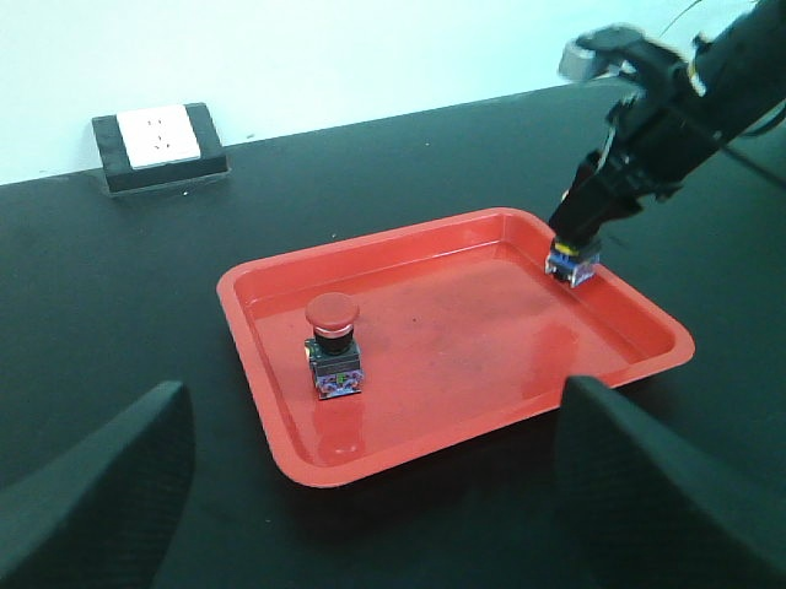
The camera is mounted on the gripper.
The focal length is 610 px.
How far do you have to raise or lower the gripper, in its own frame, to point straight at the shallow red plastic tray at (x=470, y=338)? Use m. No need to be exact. down by 0.17
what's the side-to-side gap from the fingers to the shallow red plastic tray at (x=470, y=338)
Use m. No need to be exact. right by 0.08
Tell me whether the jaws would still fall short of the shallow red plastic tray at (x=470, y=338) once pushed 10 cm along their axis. yep
